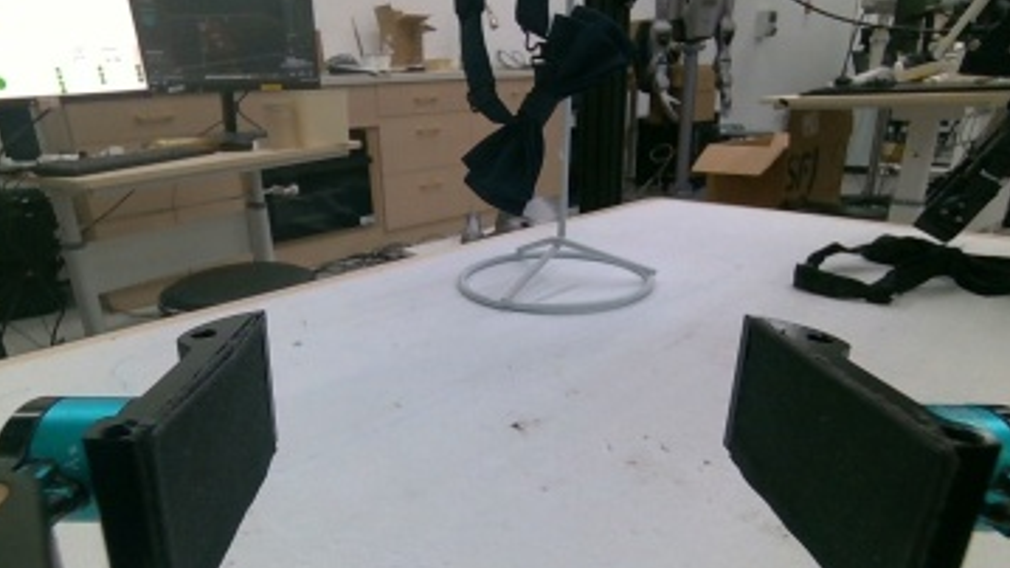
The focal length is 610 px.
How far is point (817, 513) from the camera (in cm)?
8.1
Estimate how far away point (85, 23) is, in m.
1.47
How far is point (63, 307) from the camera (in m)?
2.39
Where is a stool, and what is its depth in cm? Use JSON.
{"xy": [223, 285], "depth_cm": 122.3}
